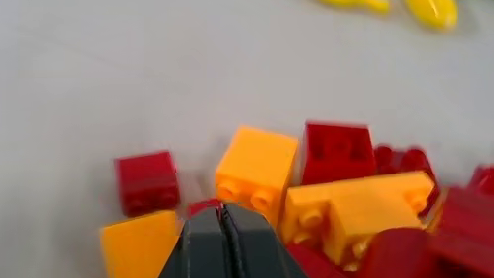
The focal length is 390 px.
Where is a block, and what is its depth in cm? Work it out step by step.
Location: (256, 169)
Edge pixels: (221, 161), (289, 184)
Apparent size = sqrt((289 - 221)**2 + (184 - 161)**2) = 72 px
Actual size ~ 3.3 cm
Depth = focal length * actual size / apparent size = 390 * 3.3 / 72 = 17.9 cm
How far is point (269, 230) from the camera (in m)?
0.076
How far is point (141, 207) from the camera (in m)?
0.190
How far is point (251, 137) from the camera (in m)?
0.191
